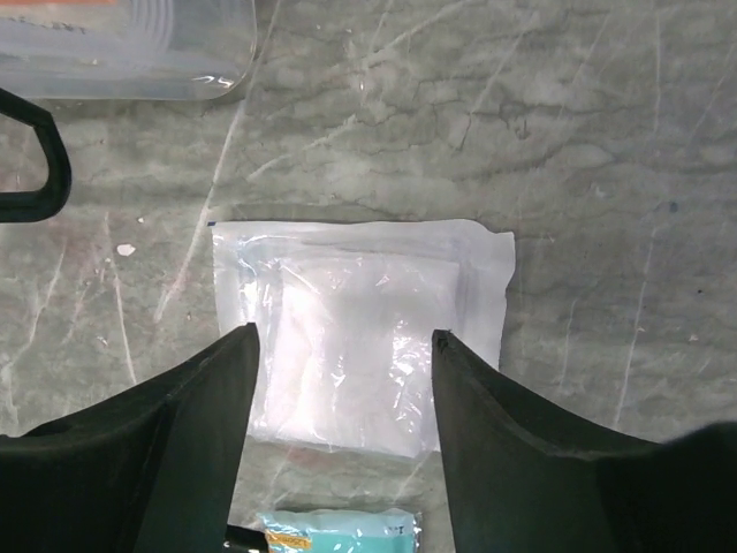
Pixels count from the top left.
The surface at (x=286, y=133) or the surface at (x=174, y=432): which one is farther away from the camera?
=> surface at (x=286, y=133)
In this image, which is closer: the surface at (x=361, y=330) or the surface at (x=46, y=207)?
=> surface at (x=46, y=207)
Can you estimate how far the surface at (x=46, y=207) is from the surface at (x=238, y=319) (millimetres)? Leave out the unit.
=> 91
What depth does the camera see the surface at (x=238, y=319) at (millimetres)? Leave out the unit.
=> 199
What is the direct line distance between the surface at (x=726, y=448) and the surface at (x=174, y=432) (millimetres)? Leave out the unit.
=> 77
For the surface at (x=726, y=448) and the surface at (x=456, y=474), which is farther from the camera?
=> surface at (x=456, y=474)
